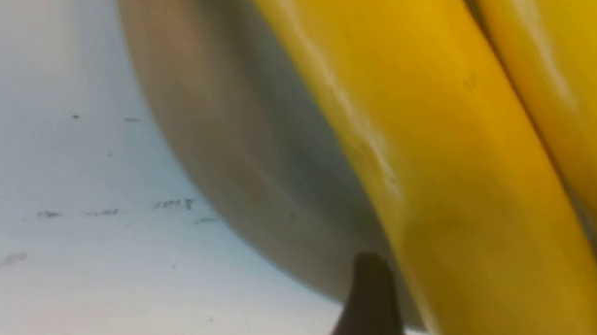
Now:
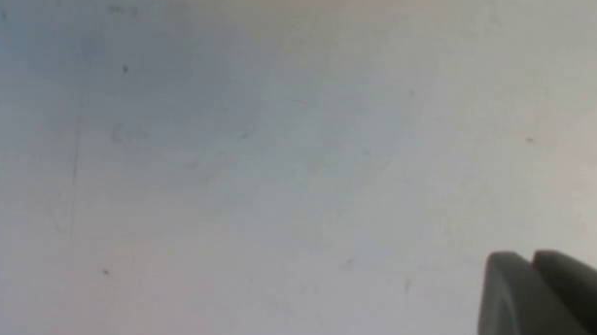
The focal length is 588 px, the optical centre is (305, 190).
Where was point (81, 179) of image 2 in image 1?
out of view
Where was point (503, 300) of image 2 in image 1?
on the gripper
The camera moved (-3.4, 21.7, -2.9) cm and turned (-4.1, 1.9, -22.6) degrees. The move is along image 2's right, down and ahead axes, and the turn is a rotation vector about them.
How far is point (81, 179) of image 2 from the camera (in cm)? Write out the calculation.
Same point in image 1: out of view, so can't triangulate
Estimated depth ≈ 26.7 cm
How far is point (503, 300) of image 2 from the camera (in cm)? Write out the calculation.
Same point in image 1: it moves with the camera, so can't triangulate
Estimated depth ≈ 10.4 cm
